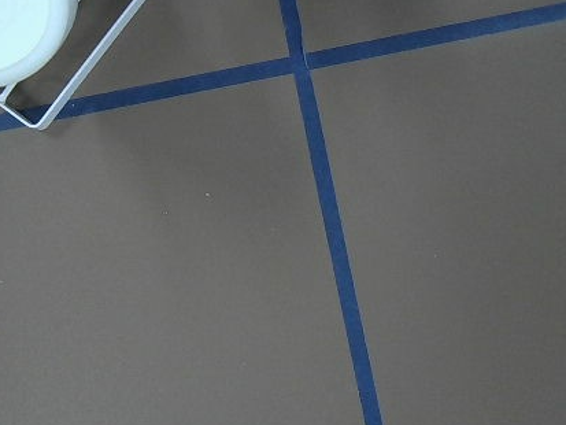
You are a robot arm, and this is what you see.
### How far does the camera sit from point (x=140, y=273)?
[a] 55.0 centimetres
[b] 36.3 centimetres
b

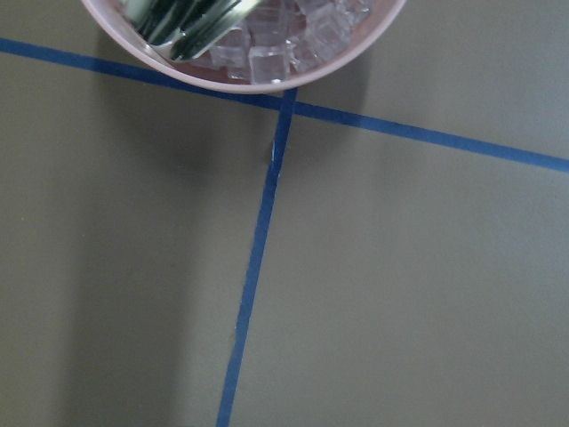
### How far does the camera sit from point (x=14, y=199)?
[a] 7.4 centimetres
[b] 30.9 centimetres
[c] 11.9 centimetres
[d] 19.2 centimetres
b

